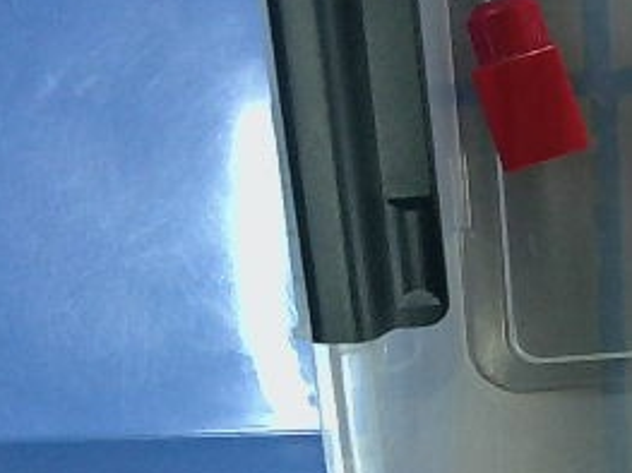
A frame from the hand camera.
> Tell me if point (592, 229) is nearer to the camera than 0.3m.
no
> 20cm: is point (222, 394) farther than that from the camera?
yes
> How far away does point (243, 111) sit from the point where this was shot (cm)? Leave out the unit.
42.9
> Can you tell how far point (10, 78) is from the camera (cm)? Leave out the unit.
44.0
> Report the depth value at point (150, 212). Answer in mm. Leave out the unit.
442
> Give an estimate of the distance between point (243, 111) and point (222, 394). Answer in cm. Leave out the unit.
11.3
